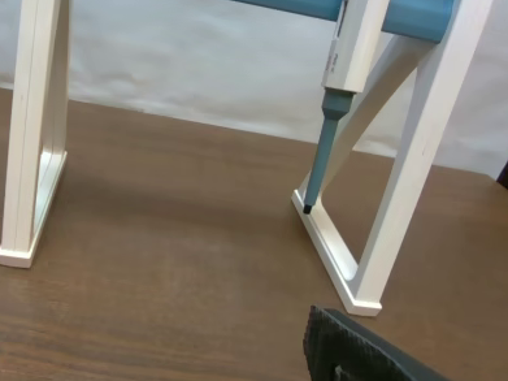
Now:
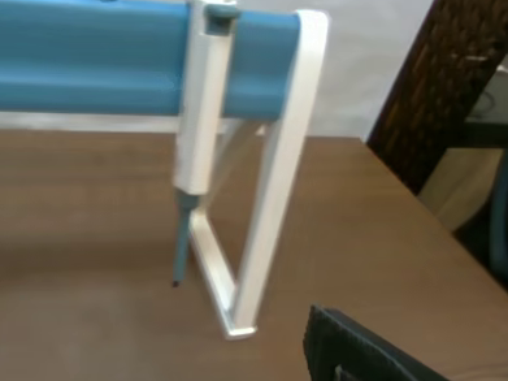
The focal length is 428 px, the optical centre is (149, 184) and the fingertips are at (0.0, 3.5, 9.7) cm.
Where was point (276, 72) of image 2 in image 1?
out of view
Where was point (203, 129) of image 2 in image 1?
[369, 21]
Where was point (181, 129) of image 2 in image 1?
[342, 22]
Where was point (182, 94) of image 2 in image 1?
out of view
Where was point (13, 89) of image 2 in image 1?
out of view
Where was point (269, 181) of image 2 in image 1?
[419, 119]
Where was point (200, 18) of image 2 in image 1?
out of view
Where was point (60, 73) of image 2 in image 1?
out of view
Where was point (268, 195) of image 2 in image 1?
[415, 137]
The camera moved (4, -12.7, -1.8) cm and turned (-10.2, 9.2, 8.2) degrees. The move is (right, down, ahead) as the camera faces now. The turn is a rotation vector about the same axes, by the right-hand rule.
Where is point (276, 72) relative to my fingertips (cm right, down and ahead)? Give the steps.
Same point in image 1: out of view, so can't triangulate
Estimated depth ~ 29.7 cm
Right of the camera = (x - centre x) * depth / focal length = (276 - 149) * 29.7 / 428 = 8.8 cm
Down from the camera = (y - centre y) * depth / focal length = (72 - 184) * 29.7 / 428 = -7.8 cm
Offset = (right, down, depth) - fingertips = (8.8, -7.8, 29.7) - (0.0, 3.5, 9.7) = (8.8, -11.3, 20.0) cm
Between the fingers? no
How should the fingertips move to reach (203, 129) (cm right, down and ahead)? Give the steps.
Same point in image 1: (369, 21)
Lens distortion: small
With the camera's turn undone = (369, 21) rotated by (10.2, -9.2, -8.2) degrees = (273, -86)
Disparity in y = -86 - 129 = -215 px
Pixels from centre = -86 - 184 = -270 px
Depth = (focal length * move down - pixels from centre * move ahead) / disparity = (428 * (-12.7) - (-270) * (-1.8)) / (-215) = (-5435.6 - 486) / (-215) = -5921.6 / (-215) = 27.5 cm
Right of the camera = (x - centre x) * depth / focal length = (203 - 149) * 27.5 / 428 = 3.5 cm
Down from the camera = (y - centre y) * depth / focal length = (129 - 184) * 27.5 / 428 = -3.5 cm
Offset = (right, down, depth) - fingertips = (3.5, -3.5, 27.5) - (0.0, 3.5, 9.7) = (3.5, -7.0, 17.8) cm
Between the fingers? no
